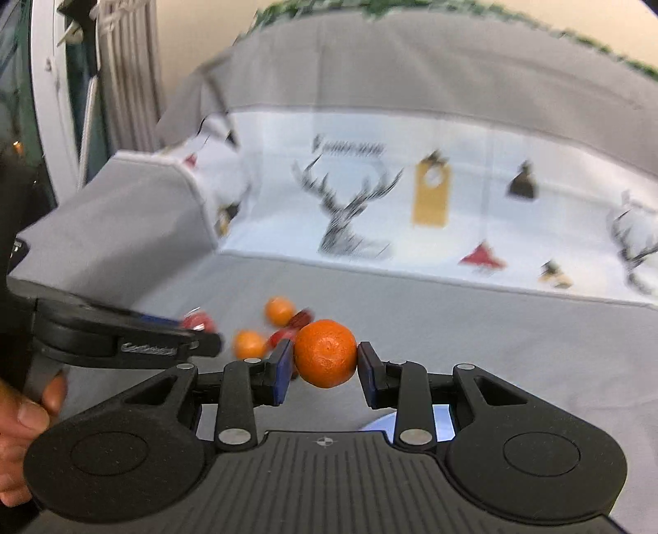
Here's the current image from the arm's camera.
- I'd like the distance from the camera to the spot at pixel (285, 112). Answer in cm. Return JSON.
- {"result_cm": 51.0}
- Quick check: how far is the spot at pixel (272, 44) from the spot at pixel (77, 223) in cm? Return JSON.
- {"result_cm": 48.6}
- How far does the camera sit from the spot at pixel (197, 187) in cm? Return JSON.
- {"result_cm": 43.9}
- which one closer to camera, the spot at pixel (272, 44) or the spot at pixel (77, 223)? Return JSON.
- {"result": "spot at pixel (77, 223)"}
